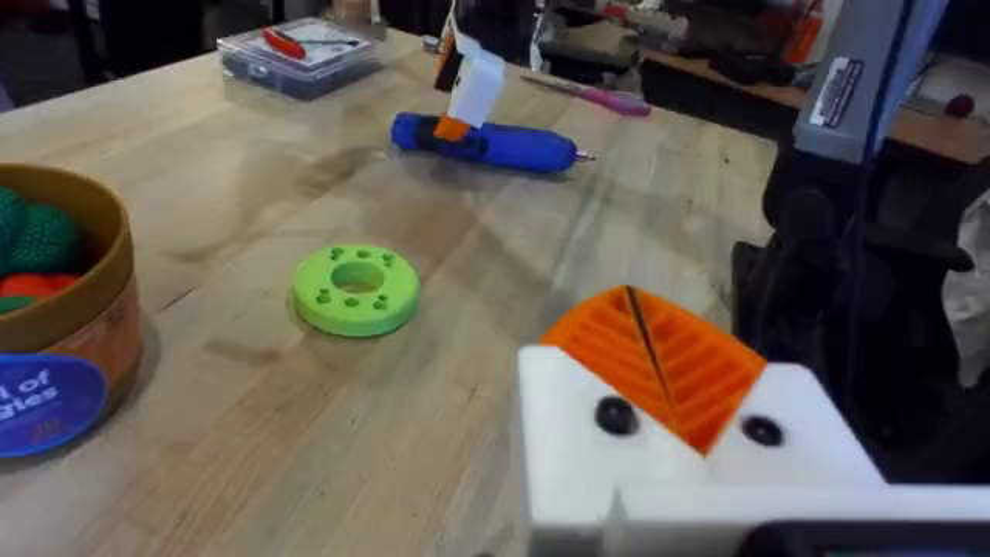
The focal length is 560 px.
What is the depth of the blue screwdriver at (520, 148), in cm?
66.5
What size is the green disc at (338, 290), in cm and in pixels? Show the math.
True span ~ 8.5 cm
Edge pixels: (293, 290), (418, 290)
Span in the image = 418 - 293 = 125 px
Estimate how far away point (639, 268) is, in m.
0.52
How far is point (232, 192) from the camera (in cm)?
50.0
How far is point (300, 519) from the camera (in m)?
0.28
